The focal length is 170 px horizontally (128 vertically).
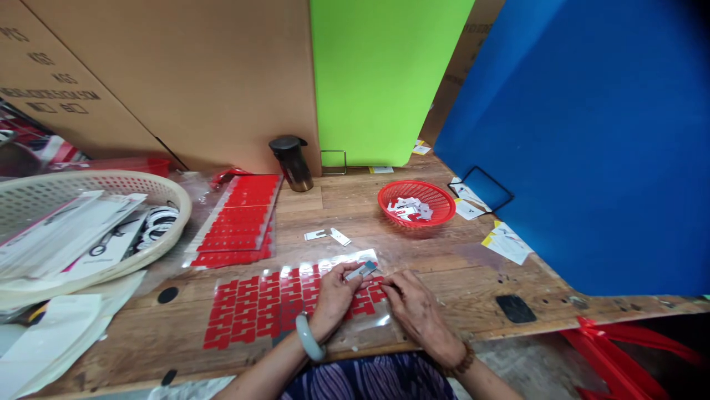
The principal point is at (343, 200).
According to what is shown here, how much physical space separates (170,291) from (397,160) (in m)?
0.68

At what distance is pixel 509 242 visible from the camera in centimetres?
39.7

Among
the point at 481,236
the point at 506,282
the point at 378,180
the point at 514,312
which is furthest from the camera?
the point at 378,180

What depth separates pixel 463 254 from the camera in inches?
14.75

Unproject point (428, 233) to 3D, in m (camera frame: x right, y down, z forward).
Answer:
(0.200, 0.103, 0.409)

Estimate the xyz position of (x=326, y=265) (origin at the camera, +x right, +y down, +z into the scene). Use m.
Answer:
(-0.034, 0.176, 0.357)

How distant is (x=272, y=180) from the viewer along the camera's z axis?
55.0 cm

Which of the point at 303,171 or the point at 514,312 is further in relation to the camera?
the point at 303,171

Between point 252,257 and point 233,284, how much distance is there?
0.07m

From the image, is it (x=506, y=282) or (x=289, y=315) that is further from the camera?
(x=506, y=282)

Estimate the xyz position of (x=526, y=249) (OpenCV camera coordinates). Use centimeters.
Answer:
(40.5, 14.4, 38.4)

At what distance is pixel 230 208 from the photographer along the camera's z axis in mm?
467

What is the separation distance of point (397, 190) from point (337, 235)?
218 mm

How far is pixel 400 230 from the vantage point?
41.7cm

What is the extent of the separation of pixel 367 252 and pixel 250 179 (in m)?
0.46

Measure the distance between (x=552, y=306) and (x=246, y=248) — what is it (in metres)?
0.60

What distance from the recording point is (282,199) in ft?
1.65

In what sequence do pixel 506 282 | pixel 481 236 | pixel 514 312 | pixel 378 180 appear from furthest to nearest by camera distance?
pixel 378 180, pixel 481 236, pixel 506 282, pixel 514 312

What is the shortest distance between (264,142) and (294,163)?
116 mm

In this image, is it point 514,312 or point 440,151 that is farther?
point 440,151

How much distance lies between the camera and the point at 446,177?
0.57 meters

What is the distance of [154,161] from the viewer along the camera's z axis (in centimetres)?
47.4

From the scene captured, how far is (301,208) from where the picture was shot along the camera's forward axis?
0.47m
